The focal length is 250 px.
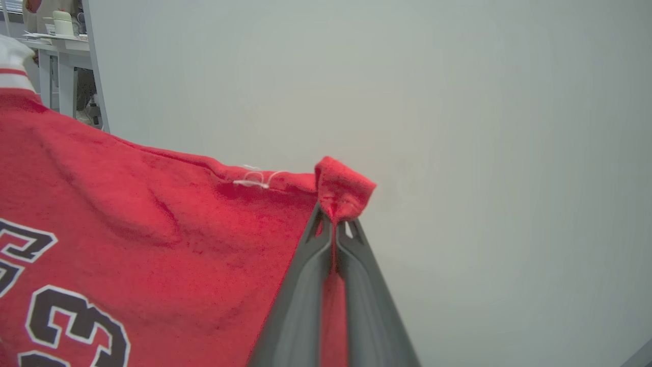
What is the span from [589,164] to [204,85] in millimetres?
640

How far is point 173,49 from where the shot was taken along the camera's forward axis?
1.613 feet

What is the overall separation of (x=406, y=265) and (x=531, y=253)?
0.624ft

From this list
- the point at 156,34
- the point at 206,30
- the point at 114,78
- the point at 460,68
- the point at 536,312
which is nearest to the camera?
the point at 460,68

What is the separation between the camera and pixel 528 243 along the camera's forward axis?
1.195 feet

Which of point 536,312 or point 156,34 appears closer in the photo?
point 536,312

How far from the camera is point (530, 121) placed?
0.328m

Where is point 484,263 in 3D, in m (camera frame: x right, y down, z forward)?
(0.260, 0.132, 0.399)

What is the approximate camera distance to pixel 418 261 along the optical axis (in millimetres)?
444

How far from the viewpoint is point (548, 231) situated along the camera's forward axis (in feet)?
1.143

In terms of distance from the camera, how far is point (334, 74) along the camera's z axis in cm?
39.9

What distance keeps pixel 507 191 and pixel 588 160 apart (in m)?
0.104

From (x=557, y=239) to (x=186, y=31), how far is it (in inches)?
28.13

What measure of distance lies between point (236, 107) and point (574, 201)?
0.562 meters

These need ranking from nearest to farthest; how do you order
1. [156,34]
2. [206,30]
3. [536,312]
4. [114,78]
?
[536,312] → [206,30] → [156,34] → [114,78]

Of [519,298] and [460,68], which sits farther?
[519,298]

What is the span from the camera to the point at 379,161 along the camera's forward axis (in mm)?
411

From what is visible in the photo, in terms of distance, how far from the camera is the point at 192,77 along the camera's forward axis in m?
0.497

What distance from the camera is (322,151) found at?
1.453ft

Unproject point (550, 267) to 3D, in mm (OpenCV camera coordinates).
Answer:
(342, 129, 363)

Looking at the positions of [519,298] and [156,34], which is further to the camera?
[156,34]

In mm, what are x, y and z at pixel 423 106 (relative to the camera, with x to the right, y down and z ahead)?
(146, -111, 367)

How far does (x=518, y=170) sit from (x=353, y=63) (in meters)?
0.286
